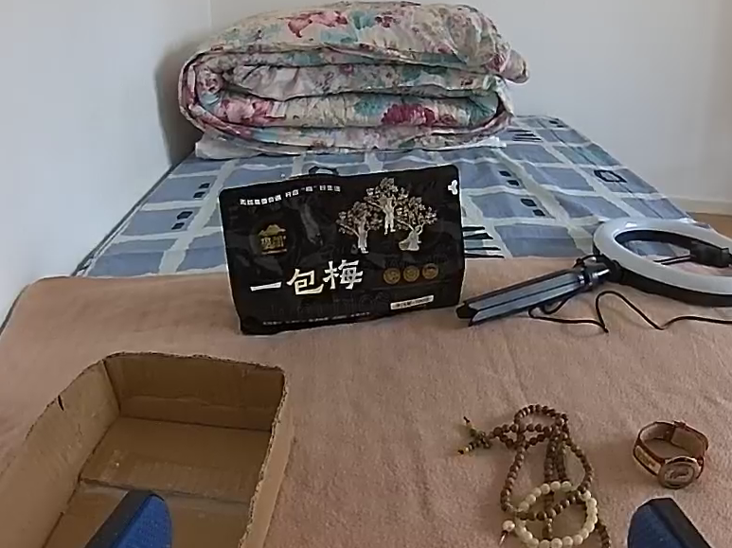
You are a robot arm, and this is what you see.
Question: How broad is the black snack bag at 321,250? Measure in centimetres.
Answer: 14.7

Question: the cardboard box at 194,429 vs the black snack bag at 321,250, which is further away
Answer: black snack bag

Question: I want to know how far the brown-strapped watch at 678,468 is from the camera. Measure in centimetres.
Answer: 39.2

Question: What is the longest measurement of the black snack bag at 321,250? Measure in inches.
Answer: 9.2

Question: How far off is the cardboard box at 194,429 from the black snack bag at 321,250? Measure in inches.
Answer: 8.5

